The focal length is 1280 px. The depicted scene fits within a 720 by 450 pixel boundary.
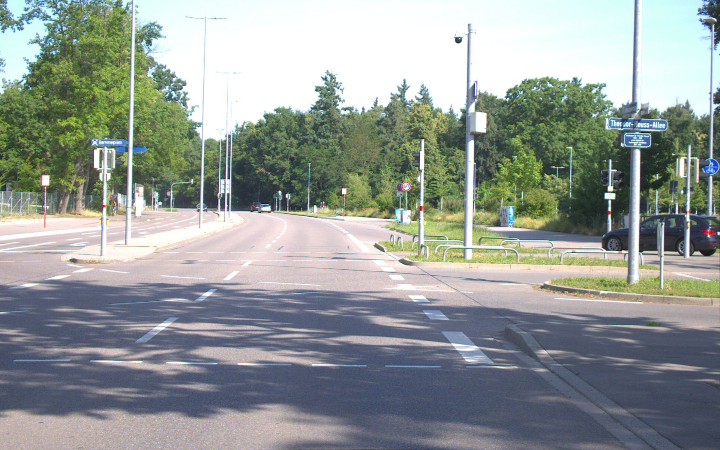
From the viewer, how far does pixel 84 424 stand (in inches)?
345

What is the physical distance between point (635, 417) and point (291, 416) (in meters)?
2.46

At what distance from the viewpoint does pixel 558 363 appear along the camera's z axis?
40.5 feet

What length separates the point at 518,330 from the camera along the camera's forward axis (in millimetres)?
14977

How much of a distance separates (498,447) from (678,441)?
1.18 m

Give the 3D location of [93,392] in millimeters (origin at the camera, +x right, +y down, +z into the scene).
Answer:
(-2068, 1337, 10059)

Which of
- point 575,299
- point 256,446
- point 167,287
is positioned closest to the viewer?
point 256,446

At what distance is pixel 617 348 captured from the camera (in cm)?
1335

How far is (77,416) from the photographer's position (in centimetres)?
897

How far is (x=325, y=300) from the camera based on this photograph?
66.7 feet

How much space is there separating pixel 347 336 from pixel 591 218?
58.8 m

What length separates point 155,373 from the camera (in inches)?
444

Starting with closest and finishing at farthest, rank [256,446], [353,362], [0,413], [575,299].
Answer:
[256,446] → [0,413] → [353,362] → [575,299]

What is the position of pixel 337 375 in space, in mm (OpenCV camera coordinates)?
(-178, 1355, 11328)

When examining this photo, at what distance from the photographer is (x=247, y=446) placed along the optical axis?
8059mm

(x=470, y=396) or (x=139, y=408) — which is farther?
(x=470, y=396)

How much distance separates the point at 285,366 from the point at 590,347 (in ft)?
11.2

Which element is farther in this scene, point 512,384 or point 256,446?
point 512,384

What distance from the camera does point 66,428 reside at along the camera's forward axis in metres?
8.51

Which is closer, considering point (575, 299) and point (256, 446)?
point (256, 446)

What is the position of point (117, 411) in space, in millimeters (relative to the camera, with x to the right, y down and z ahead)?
(-1724, 1364, 9232)

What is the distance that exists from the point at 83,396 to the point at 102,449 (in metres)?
2.11

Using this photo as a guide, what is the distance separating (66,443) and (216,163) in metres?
66.9
